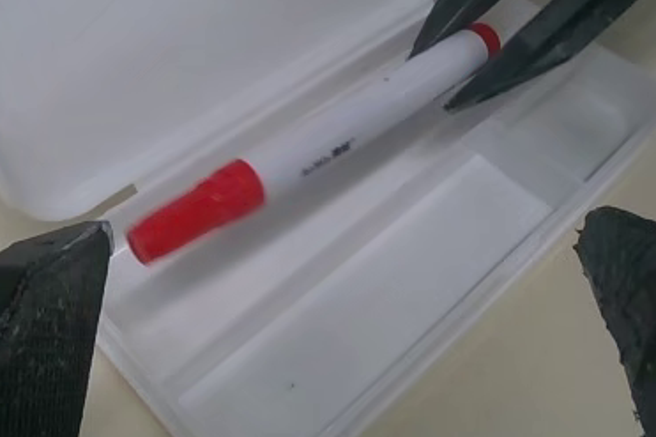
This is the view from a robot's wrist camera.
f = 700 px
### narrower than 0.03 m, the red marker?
Yes

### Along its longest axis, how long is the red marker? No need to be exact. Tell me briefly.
The estimate for the length of the red marker is 0.13 m.

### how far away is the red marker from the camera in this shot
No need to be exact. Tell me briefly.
The estimated depth of the red marker from the camera is 0.19 m.

